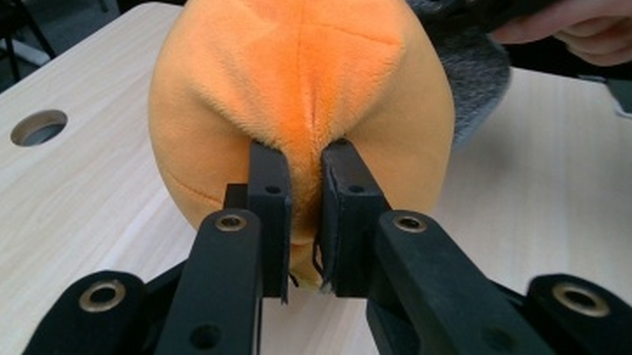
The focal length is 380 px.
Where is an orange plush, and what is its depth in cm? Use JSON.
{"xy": [297, 67], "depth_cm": 9.7}
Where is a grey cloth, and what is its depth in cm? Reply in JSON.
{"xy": [474, 60], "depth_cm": 22.0}
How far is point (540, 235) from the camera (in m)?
0.237
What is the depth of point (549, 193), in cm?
25.8
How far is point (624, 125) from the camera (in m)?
0.297
